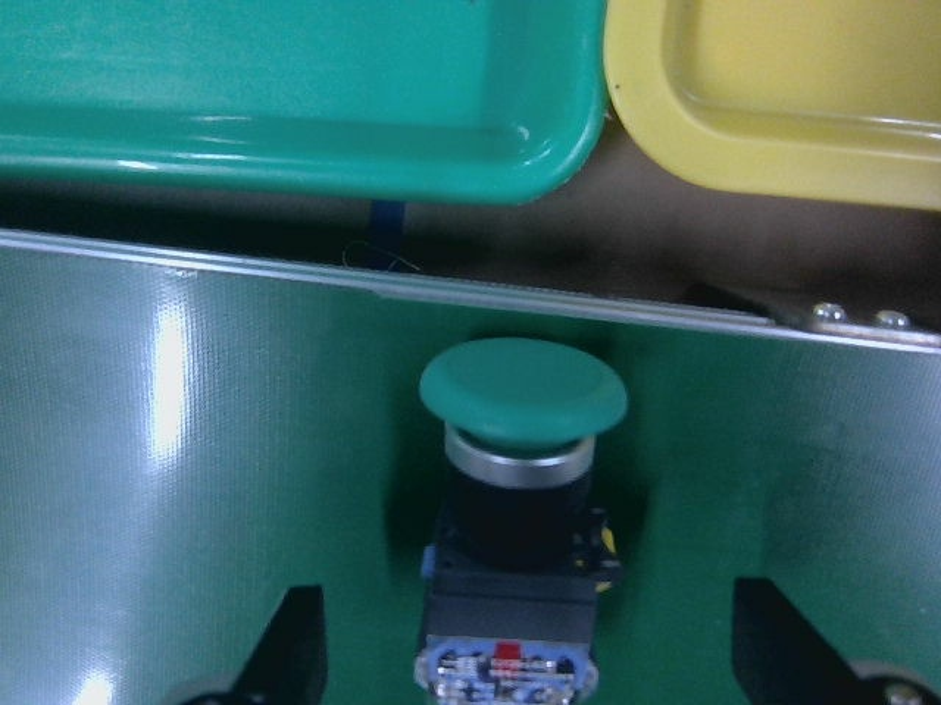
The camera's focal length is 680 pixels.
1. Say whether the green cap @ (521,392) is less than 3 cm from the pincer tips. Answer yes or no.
no
